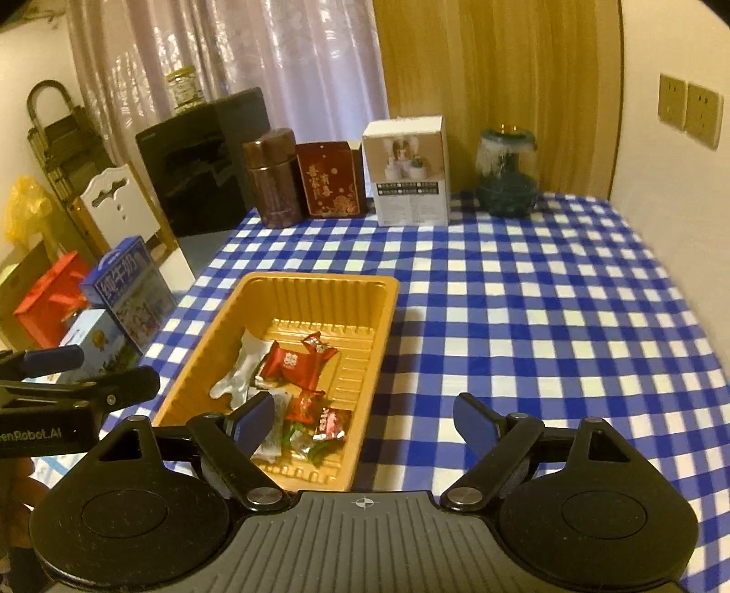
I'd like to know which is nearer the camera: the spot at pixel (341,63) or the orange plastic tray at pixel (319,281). Pretty sure it's the orange plastic tray at pixel (319,281).
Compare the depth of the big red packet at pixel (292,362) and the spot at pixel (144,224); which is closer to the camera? The closer one is the big red packet at pixel (292,362).
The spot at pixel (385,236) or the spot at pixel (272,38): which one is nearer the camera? The spot at pixel (385,236) is nearer the lens.
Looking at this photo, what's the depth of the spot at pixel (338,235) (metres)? Around 0.640 m.
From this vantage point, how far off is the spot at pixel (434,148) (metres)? 0.509 m or so.
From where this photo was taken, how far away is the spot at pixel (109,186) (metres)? Close to 1.083 m.
